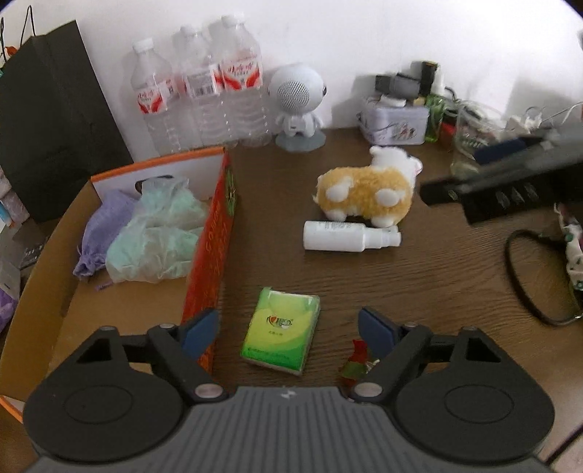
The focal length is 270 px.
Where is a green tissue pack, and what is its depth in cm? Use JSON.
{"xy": [281, 329], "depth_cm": 21.1}
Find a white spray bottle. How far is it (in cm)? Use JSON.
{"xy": [348, 237], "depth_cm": 26.2}
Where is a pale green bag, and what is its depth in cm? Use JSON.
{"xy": [157, 237], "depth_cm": 25.5}
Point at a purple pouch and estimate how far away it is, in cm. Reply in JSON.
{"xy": [102, 233], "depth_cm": 28.5}
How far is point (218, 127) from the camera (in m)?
0.402
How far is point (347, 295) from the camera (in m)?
0.248
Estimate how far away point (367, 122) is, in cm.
40.2
